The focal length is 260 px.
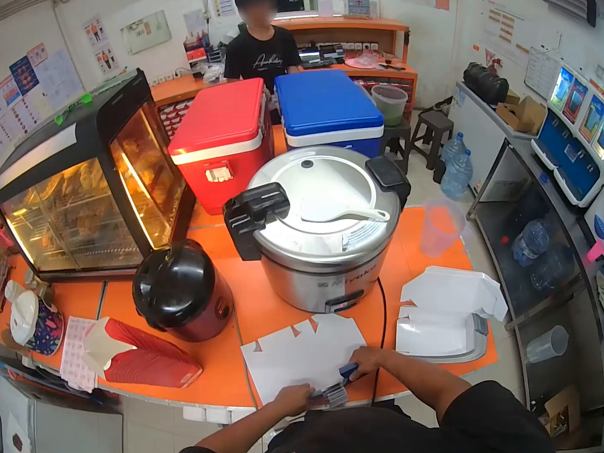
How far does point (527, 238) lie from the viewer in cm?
131.4

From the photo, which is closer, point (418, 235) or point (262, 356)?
point (262, 356)

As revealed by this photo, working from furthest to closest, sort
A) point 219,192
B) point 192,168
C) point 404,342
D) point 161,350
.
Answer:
1. point 219,192
2. point 192,168
3. point 404,342
4. point 161,350

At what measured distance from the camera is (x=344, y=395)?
0.586 metres

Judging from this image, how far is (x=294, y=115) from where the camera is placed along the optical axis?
771 mm

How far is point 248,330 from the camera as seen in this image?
2.765 ft

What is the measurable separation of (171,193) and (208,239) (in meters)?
0.246

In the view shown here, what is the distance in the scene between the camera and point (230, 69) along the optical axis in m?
1.279

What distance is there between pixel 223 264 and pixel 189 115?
0.603 meters

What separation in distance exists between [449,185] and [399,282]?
1.629 meters

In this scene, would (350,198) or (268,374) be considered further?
(268,374)

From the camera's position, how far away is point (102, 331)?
1.122ft

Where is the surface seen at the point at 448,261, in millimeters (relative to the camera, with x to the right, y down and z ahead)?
(526, 119, 825)

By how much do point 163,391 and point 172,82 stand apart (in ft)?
10.012

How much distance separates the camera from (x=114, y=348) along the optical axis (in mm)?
331

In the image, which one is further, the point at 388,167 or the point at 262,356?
the point at 262,356

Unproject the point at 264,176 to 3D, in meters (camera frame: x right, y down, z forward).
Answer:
(-0.092, -0.125, 0.645)

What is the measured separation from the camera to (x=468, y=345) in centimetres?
58.4

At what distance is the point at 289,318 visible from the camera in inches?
35.73

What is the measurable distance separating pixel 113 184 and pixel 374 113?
31.69 inches

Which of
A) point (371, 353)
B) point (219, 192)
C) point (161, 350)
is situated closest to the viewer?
point (161, 350)

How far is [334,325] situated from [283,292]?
0.187 meters

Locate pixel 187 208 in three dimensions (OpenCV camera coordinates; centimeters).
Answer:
(-48.3, -8.1, 103.4)
